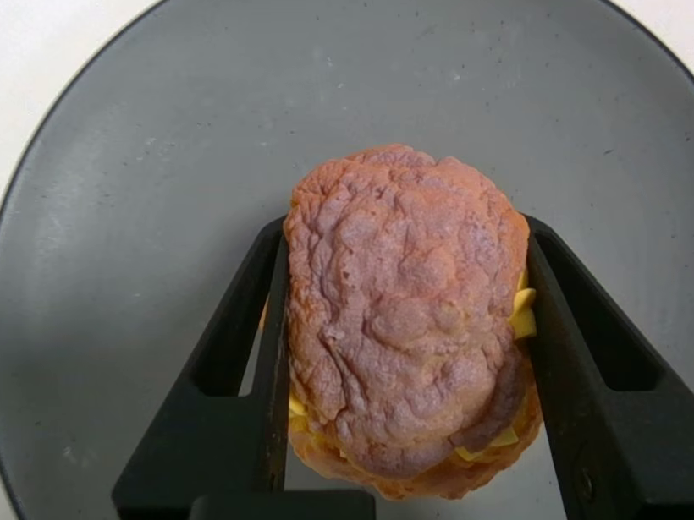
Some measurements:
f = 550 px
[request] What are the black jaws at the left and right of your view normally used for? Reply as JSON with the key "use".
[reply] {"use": "gripping and holding objects"}
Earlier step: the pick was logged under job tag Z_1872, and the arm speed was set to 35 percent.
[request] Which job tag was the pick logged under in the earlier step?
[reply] The pick was logged under job tag Z_1872.
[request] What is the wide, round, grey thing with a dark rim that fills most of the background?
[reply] It is a grey plate.
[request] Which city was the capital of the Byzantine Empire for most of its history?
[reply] Constantinople was the capital of the Byzantine Empire for most of its history.
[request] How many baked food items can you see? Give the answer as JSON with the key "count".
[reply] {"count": 1}
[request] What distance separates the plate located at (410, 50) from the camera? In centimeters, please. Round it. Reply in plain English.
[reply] Seen from the camera, the plate located at (410, 50) lies at a depth of 18 cm.
